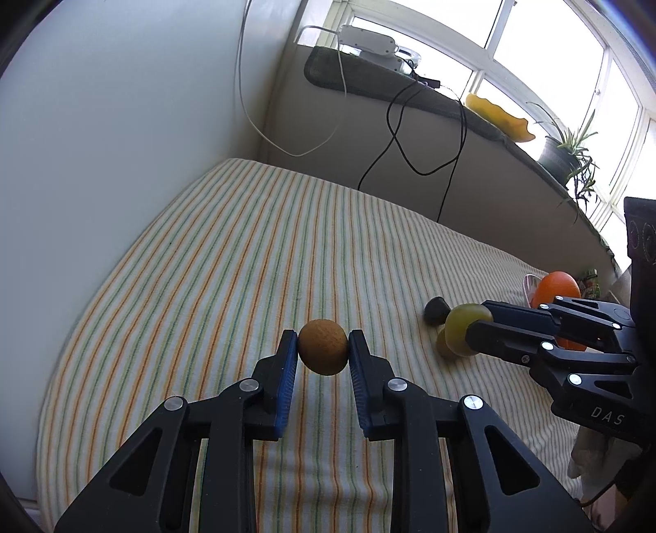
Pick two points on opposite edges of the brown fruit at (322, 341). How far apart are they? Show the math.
Actual size ≈ 2.7 cm
Endpoints: (322, 319), (322, 375)
Apparent size = 375 - 319 = 56 px
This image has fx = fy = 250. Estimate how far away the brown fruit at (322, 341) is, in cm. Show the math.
Depth = focal length × actual size / apparent size = 250 × 2.7 / 56 = 12.1 cm
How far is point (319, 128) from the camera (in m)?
0.433
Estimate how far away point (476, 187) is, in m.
0.480
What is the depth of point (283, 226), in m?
0.227
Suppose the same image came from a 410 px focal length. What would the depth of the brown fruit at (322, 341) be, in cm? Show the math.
Depth = focal length × actual size / apparent size = 410 × 2.7 / 56 = 19.8 cm
